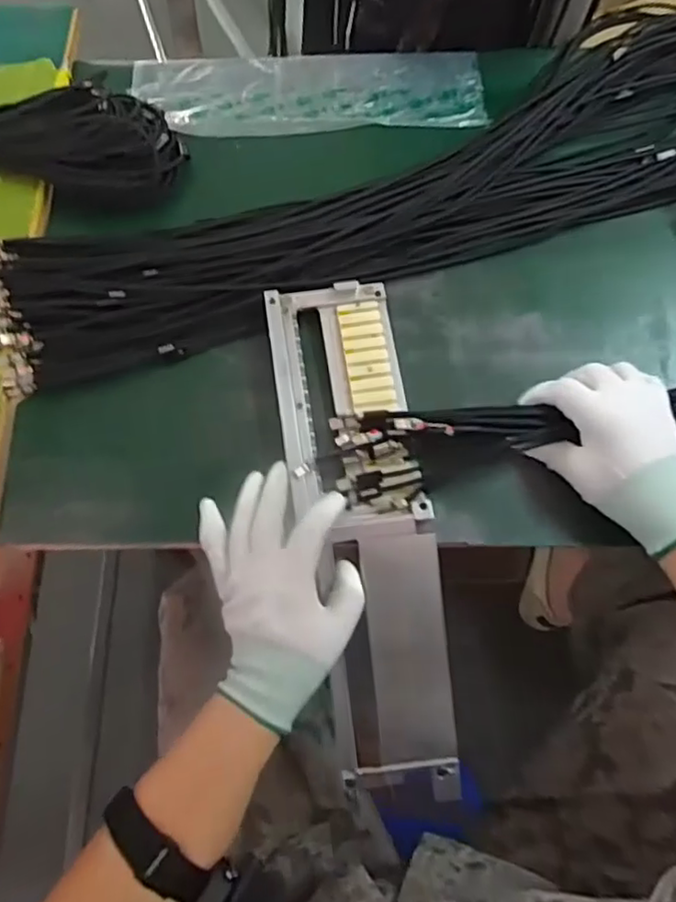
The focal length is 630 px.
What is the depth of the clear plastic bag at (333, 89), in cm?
62.4
